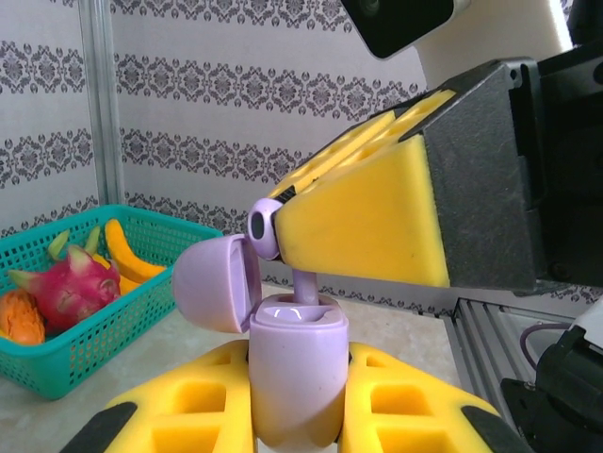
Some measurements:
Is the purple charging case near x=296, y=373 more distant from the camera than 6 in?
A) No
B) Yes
A
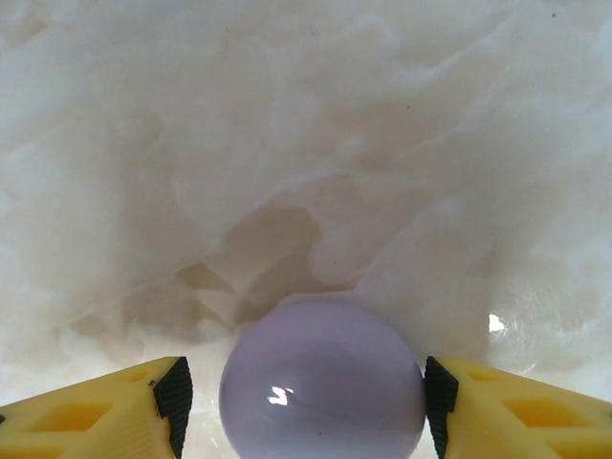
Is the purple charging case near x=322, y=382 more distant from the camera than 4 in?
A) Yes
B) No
B
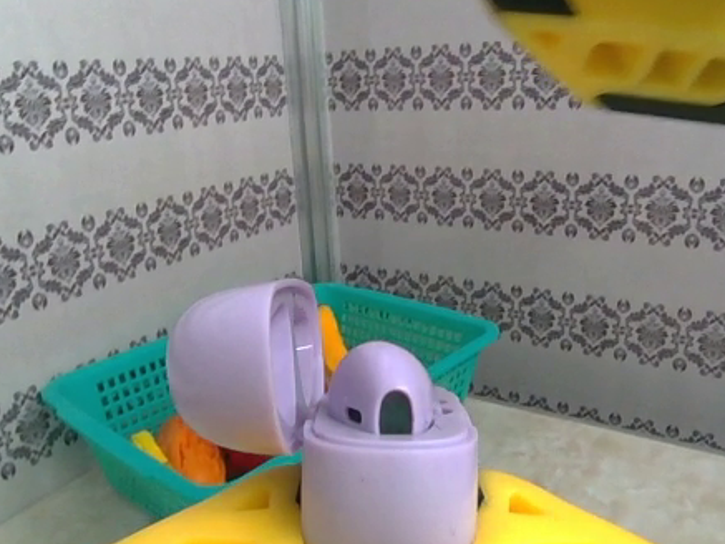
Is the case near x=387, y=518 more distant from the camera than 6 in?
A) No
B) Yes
A
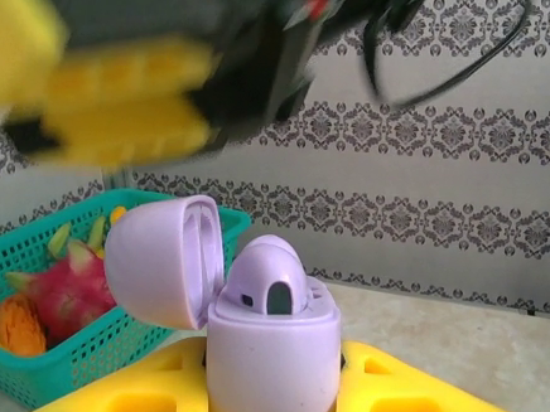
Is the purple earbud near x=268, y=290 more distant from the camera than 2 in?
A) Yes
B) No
A
